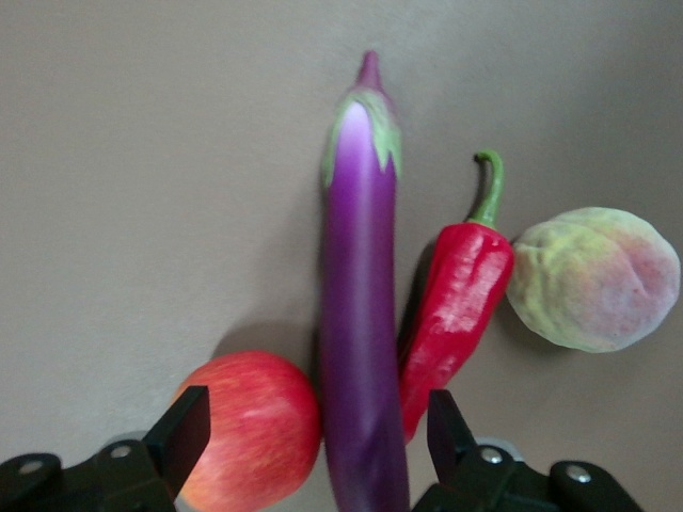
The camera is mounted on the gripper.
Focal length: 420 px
**Question:** Is the separation between the peach at (591,276) and the camera under 7 cm? Yes or no?
**Answer:** no

**Question:** If I'm looking through this camera, how far away is the chili at (458,298), in cm? Number only.
**Answer:** 20.6

**Question:** Tell me the distance from the viewpoint to the spot at pixel (494,268). [cm] Number only.
**Answer:** 20.7

**Question:** Length of the straight line joining the eggplant at (362,298) and the peach at (591,276), in cm? Number only.
**Answer:** 10.4

**Question:** Say the depth of the spot at pixel (193,131). [cm] Number only.
**Answer:** 22.8

**Question:** The spot at pixel (111,45) is how far from the camera, in cm? Number only.
**Answer:** 22.2

**Question:** Depth to the eggplant at (362,298), please. [cm] Number only.
**Answer:** 19.6

**Question:** What is the distance between the camera and the red fruit at (250,428), in cm? Number only.
**Answer:** 18.0

